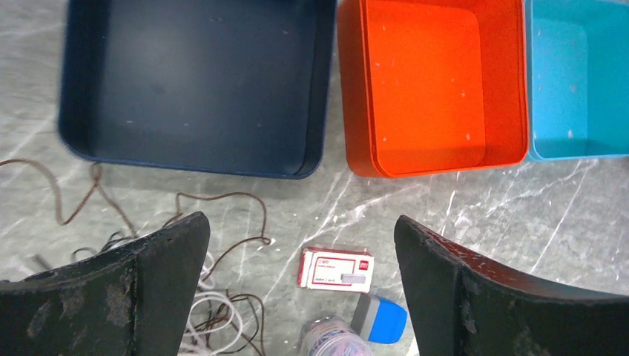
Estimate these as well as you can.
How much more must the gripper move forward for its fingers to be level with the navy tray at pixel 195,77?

Close to 6 inches.

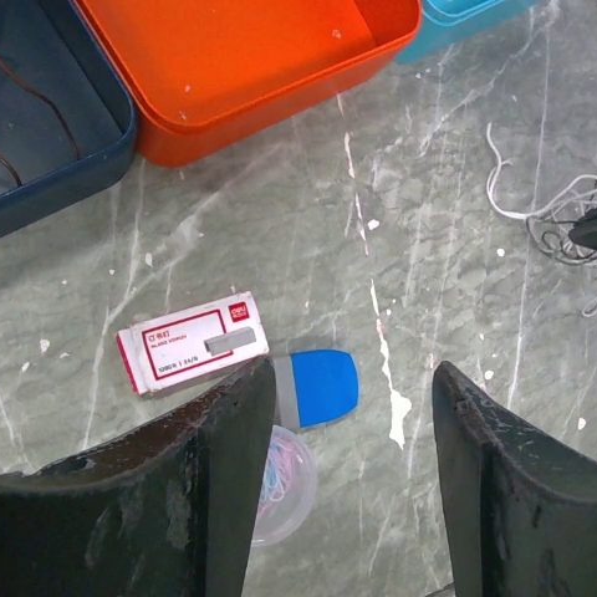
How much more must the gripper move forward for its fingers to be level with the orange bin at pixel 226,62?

Close to 9 inches.

